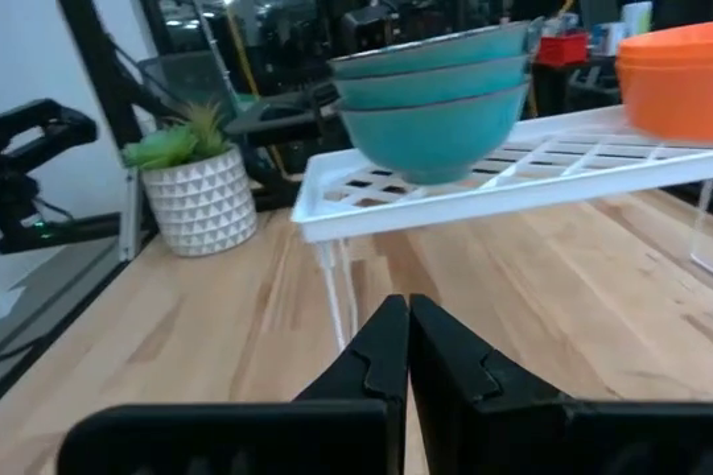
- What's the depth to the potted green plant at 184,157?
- Along the camera's viewing axis, the potted green plant at 184,157 is 55.7 cm out.
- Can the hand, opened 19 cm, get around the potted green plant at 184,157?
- yes
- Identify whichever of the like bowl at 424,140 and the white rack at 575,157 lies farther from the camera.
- Between the white rack at 575,157 and the like bowl at 424,140, the one that lies farther from the camera is the white rack.
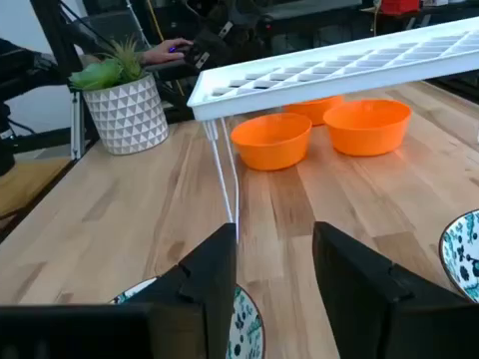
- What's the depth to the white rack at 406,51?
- Along the camera's viewing axis, the white rack at 406,51 is 31.2 cm out.
